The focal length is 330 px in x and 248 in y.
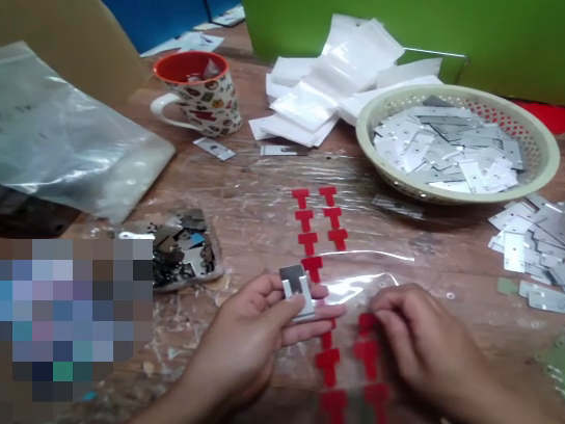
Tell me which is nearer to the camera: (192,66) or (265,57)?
(192,66)

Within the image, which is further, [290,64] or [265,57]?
[265,57]

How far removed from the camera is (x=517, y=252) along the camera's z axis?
0.337 metres

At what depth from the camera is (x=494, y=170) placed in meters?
0.335

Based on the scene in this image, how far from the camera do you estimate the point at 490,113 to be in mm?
380

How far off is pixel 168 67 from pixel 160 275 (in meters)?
0.295

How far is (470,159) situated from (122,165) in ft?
1.339

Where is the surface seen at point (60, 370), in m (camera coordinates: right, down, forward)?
(-0.189, 0.183, 0.356)

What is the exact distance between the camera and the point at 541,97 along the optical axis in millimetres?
444

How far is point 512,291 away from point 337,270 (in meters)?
0.190

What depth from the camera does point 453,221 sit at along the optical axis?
0.368 m

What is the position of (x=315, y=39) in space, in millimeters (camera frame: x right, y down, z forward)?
(49, -345, 463)

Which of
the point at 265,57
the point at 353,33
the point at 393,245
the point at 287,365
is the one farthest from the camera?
the point at 265,57

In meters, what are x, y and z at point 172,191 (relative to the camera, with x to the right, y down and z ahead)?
(-0.128, -0.035, 0.431)

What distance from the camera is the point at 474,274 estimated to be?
0.332 metres

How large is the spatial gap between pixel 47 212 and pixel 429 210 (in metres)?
0.413

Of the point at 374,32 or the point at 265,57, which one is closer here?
the point at 374,32

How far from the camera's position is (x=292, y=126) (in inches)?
17.31

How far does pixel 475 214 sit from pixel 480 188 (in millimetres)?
56

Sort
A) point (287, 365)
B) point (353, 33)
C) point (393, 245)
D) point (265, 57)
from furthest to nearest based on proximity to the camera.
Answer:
point (265, 57) > point (353, 33) > point (393, 245) > point (287, 365)

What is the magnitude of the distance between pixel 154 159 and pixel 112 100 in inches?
7.90

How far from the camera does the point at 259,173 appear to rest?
435mm

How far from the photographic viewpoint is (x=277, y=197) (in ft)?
1.348
